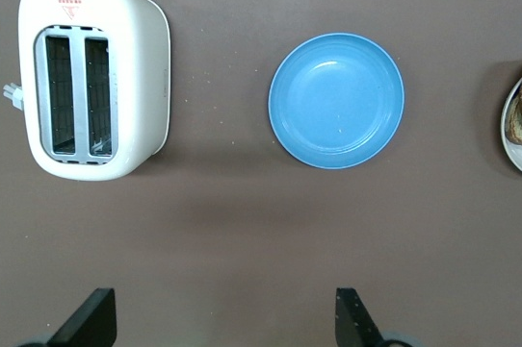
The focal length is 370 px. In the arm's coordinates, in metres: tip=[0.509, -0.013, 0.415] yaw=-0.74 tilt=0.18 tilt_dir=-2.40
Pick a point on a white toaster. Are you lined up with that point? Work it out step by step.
White toaster: at (94, 39)
Spot straight below the gripper: (247, 121)
Gap right in the picture ~ -0.160 m
Gap up in the picture ~ 0.121 m
Picture right, in the arm's axes = (cos(yaw), sin(yaw)) = (cos(-0.74), sin(-0.74)) = (0.738, -0.674)
Picture up, in the arm's axes = (-sin(yaw), cos(yaw)) = (0.674, 0.738)
Move = gap right * picture right + gap up * picture up = -0.160 * (0.738, -0.674) + 0.121 * (0.674, 0.738) = (-0.037, 0.197) m
Goal = tip + move = (0.509, -0.013) + (-0.037, 0.197) = (0.472, 0.184) m
Distance to move = sqrt((-0.037)**2 + 0.197**2) = 0.200 m
Lined up (within 0.02 m)? 0.200 >= 0.02, so no
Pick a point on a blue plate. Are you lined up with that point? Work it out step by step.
Blue plate: at (336, 93)
Spot straight below the gripper: (247, 121)
Gap right in the picture ~ 0.135 m
Gap up in the picture ~ 0.041 m
Picture right, in the arm's axes = (cos(yaw), sin(yaw)) = (cos(-0.74), sin(-0.74)) = (0.738, -0.674)
Picture up, in the arm's axes = (-sin(yaw), cos(yaw)) = (0.674, 0.738)
Move = gap right * picture right + gap up * picture up = 0.135 * (0.738, -0.674) + 0.041 * (0.674, 0.738) = (0.127, -0.061) m
Goal = tip + move = (0.509, -0.013) + (0.127, -0.061) = (0.636, -0.074) m
Distance to move = sqrt(0.127**2 + (-0.061)**2) = 0.141 m
Lined up (within 0.02 m)? 0.141 >= 0.02, so no
